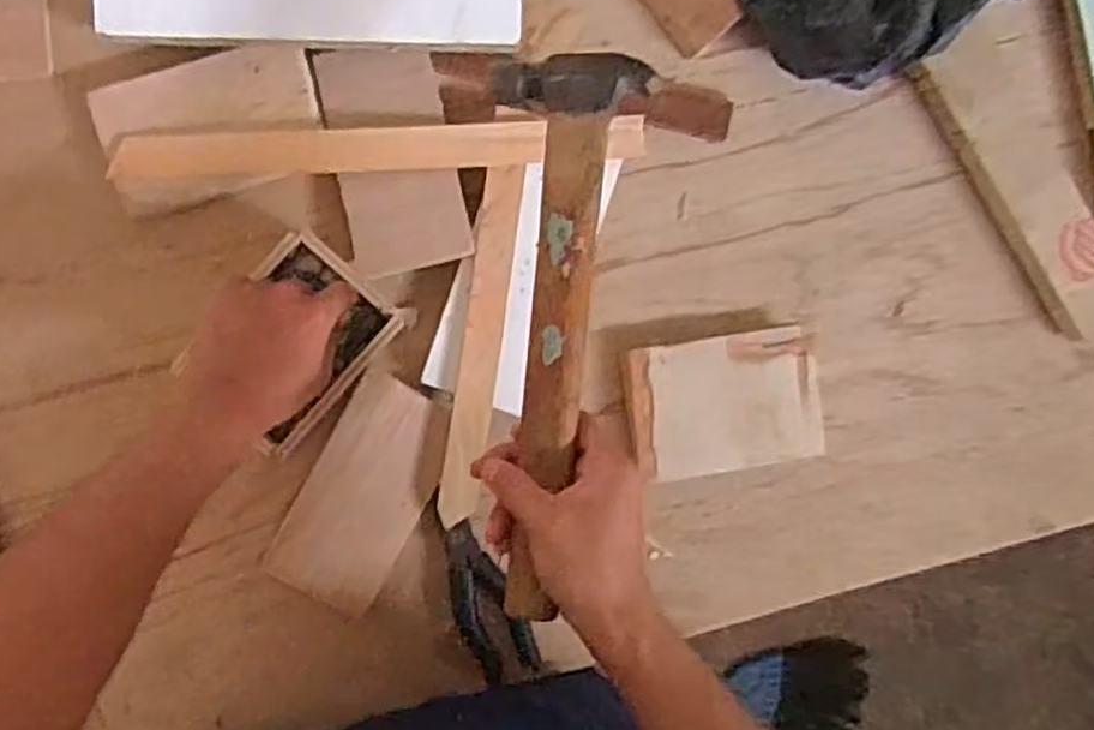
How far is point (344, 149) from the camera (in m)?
0.599
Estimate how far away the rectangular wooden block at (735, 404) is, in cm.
64.8
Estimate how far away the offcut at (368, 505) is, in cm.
62.9
